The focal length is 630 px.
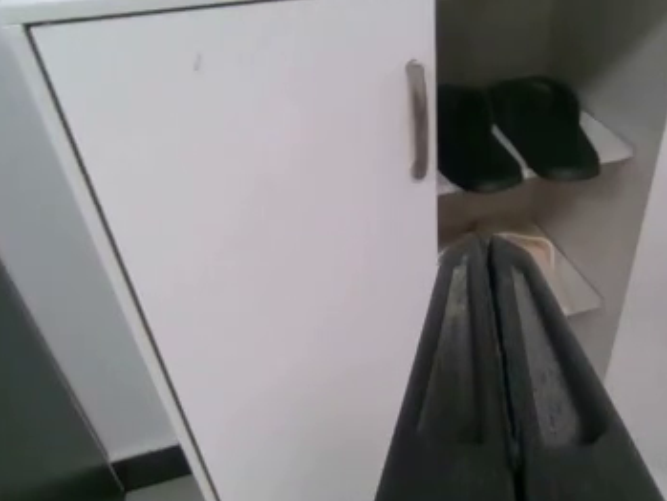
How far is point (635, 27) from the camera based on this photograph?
57.0cm

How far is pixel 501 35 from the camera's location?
72.0 centimetres

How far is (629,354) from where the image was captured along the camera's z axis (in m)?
0.707

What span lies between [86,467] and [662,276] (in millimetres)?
739

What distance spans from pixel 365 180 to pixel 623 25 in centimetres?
33.0

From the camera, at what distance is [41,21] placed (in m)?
0.392

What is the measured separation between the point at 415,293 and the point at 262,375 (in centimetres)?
15.2

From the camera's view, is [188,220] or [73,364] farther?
[73,364]

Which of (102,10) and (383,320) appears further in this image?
(383,320)

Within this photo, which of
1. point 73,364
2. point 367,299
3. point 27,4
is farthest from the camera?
point 73,364

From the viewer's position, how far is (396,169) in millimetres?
478

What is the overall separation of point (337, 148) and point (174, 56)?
0.120 m

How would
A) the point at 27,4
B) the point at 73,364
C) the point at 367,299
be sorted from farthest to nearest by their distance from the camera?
the point at 73,364 > the point at 367,299 > the point at 27,4

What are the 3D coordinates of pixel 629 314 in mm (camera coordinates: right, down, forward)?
(342, 74, 674)

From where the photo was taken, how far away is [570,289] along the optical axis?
2.440 feet

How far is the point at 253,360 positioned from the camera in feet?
1.792

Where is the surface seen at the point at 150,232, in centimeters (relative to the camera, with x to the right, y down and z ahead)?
(-12.7, -1.2, 46.6)

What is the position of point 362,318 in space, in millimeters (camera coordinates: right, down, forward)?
(26, 60, 547)

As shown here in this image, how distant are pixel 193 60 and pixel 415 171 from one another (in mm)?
173

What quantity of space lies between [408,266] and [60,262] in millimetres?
444

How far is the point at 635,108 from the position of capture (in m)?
0.580

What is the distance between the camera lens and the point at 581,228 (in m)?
0.741

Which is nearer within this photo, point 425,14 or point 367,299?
point 425,14
